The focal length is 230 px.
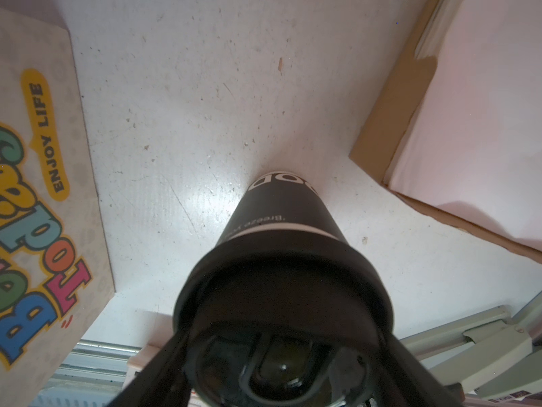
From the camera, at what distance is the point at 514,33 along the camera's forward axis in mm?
115

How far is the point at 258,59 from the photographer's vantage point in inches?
6.02

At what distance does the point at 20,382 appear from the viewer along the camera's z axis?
0.475 feet

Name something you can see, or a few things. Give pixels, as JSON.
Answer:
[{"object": "black lidded cup", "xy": [280, 214]}]

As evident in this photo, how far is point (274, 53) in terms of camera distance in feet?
0.498

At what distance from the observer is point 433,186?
13.3 cm

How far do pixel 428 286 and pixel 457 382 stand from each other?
0.085 m

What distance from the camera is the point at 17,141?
0.413ft

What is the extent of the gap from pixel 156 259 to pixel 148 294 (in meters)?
0.043

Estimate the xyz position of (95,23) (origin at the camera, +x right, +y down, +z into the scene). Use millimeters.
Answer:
(-110, -106, 148)

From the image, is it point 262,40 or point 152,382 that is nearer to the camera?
point 152,382

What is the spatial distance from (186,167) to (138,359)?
0.587 ft

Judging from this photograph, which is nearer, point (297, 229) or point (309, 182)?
point (297, 229)

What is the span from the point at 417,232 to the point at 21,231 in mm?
282

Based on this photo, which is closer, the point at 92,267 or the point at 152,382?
the point at 152,382

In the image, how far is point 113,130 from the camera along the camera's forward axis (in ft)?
0.568

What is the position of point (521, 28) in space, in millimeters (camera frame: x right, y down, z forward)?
(132, -86, 114)

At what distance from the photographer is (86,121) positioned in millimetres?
171
